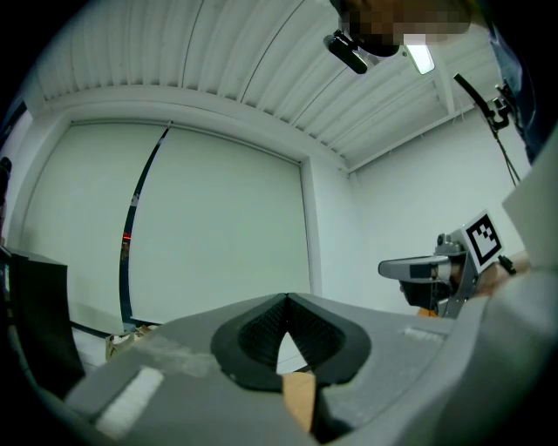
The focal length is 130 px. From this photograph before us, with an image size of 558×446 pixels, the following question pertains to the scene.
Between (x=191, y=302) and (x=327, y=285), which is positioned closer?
(x=191, y=302)

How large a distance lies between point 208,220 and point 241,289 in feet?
2.127

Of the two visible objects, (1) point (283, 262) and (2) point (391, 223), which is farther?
(2) point (391, 223)

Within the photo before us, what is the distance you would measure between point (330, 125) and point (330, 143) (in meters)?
0.327

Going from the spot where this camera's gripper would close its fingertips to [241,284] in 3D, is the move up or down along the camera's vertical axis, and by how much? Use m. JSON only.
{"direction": "down", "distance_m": 0.457}

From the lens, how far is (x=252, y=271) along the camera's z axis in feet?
3.636

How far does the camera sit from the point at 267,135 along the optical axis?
1328 mm

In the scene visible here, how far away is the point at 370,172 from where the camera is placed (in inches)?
72.74

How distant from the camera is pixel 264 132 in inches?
51.13

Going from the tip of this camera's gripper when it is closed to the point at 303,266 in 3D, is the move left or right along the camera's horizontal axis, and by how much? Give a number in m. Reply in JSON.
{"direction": "right", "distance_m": 0.241}

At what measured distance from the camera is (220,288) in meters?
0.952

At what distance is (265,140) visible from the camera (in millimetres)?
1401

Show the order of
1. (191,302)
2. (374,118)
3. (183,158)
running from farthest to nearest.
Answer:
1. (374,118)
2. (183,158)
3. (191,302)

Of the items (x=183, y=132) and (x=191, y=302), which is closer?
(x=191, y=302)

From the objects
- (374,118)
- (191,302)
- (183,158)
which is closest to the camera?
(191,302)

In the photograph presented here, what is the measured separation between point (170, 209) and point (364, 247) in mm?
2418

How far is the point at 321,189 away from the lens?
1.582 metres

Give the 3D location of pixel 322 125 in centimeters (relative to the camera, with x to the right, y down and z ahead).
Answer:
(55.3, -133.8, 146.4)

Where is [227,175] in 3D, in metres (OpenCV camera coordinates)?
(-0.532, -0.489, 1.203)

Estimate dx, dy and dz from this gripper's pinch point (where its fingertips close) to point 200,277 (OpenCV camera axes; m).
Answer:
(-0.645, 0.365, 0.792)

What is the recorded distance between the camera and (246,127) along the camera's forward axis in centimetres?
121.1

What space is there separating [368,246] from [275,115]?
2.216 m

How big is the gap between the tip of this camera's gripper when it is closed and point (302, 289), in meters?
1.357

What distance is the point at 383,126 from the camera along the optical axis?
132.7 centimetres

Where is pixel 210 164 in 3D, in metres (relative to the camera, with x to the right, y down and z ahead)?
(-0.695, -0.601, 1.142)

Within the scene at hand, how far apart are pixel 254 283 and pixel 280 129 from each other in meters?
1.729

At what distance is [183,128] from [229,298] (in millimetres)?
1783
